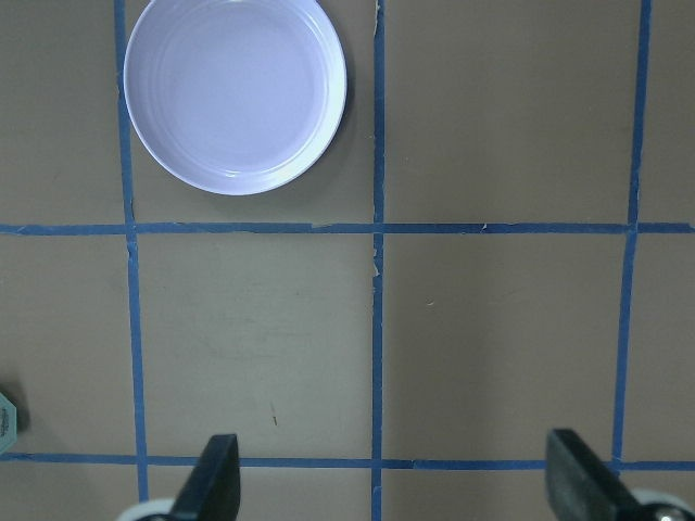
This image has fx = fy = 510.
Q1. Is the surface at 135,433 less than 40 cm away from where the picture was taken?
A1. no

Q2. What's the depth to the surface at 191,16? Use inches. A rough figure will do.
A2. 18 in

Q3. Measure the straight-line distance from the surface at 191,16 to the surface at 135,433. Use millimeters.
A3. 422 mm

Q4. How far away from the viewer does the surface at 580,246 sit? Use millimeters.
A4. 491 mm

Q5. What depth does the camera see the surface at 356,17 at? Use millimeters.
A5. 465 mm

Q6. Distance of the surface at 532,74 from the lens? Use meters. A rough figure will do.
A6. 0.46 m

